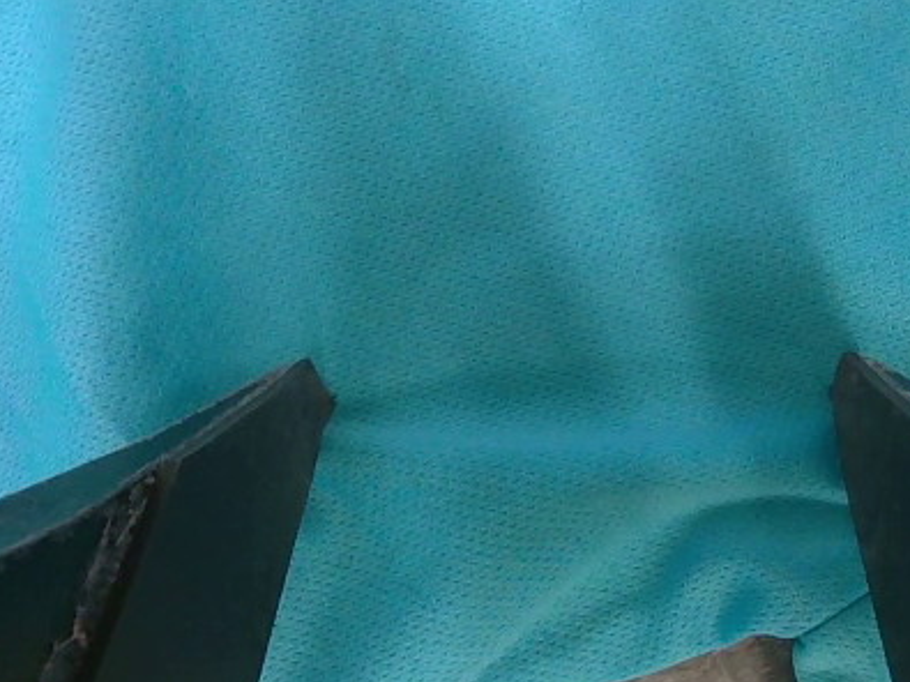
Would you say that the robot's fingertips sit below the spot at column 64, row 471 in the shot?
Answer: no
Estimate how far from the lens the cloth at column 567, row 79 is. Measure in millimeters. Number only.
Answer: 150
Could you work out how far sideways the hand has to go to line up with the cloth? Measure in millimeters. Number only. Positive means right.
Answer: -1
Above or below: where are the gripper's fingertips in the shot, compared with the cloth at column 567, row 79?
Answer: below
